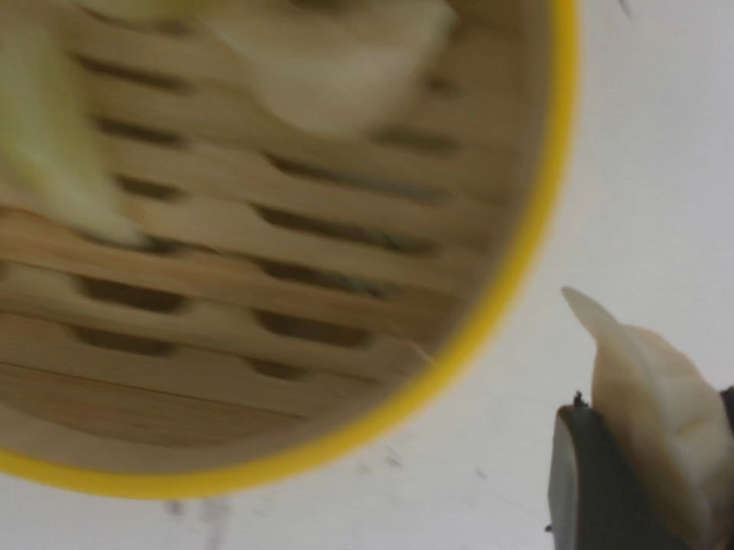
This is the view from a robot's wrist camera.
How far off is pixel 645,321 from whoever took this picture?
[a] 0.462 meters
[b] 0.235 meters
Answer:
[b]
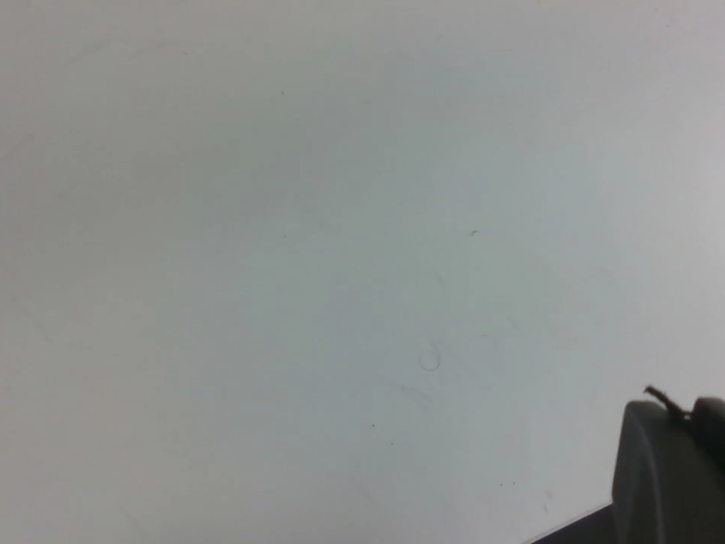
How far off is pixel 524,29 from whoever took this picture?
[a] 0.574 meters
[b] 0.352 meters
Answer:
[b]
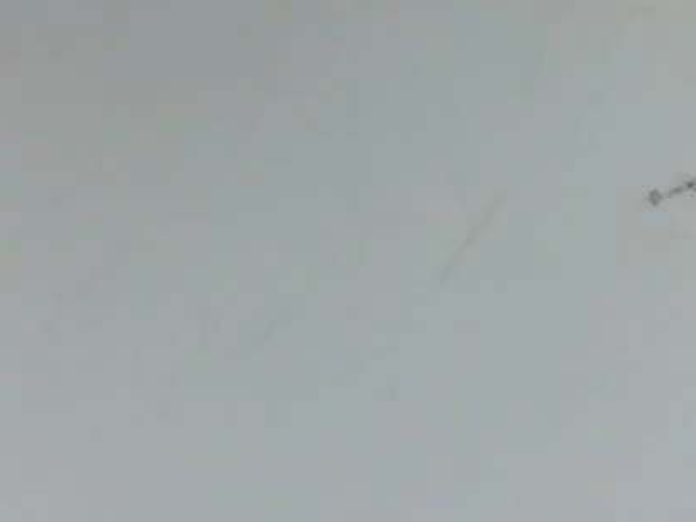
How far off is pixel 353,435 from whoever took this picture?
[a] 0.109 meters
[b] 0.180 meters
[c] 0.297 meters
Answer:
[c]
